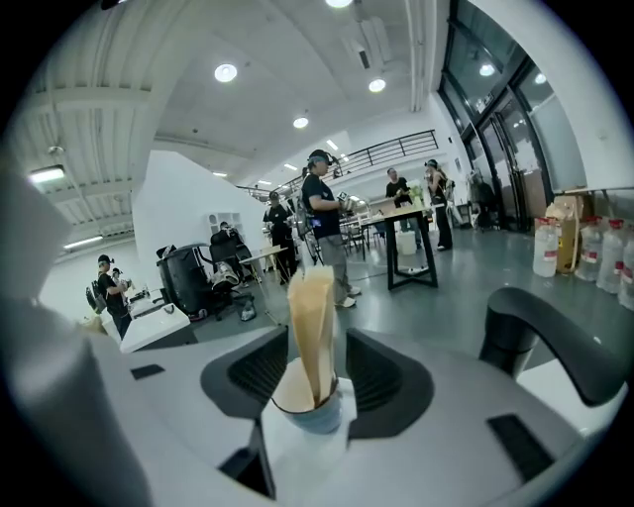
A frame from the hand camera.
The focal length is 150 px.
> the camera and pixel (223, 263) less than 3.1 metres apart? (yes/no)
Yes.
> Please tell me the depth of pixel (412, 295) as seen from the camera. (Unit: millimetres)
About 1216 millimetres from the camera.
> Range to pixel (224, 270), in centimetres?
Pixel (224, 270) sits about 186.6 centimetres away.
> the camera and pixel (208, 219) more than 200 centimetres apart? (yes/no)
Yes.
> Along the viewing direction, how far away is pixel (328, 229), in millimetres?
I'd estimate 1239 millimetres.
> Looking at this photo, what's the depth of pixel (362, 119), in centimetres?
It's roughly 466.5 centimetres from the lens.
